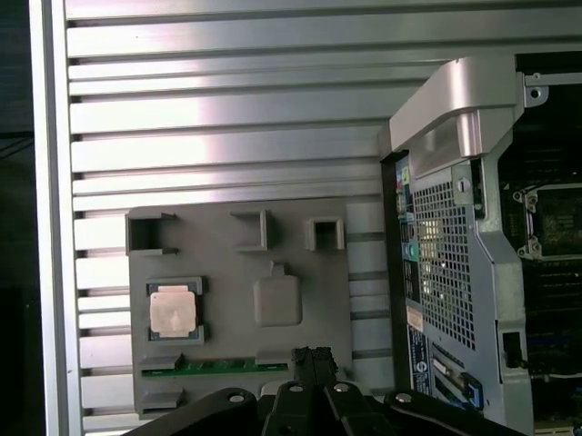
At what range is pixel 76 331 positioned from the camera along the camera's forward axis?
362 millimetres

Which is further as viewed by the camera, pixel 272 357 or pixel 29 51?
pixel 29 51

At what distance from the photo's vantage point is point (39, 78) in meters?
0.37

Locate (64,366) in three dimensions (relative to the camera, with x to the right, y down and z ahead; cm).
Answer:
(-22.9, 14.7, 36.2)

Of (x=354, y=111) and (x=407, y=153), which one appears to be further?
(x=354, y=111)

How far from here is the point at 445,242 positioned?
10.21 inches

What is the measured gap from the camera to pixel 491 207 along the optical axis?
216 millimetres

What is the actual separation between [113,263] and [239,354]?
0.16m

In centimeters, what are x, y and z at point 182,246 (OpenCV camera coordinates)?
(-10.7, 2.5, 36.0)

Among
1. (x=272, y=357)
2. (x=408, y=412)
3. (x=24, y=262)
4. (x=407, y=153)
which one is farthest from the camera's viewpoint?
(x=24, y=262)

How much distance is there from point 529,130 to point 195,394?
0.42 metres

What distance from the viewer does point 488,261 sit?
203 millimetres

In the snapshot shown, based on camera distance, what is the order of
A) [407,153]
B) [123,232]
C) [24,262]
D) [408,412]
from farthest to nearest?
[24,262], [123,232], [407,153], [408,412]

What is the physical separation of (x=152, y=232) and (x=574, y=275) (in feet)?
1.38

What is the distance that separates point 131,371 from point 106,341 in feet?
0.13

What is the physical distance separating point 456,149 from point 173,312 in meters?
0.28

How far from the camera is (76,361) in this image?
36.0cm

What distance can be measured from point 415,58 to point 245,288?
0.977 feet

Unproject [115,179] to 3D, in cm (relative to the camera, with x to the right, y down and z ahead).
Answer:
(-17.7, -4.3, 36.7)

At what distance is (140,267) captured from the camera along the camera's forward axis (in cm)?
35.8

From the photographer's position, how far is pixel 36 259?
3.874ft

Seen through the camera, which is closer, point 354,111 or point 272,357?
point 272,357

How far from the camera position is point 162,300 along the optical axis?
0.34 metres
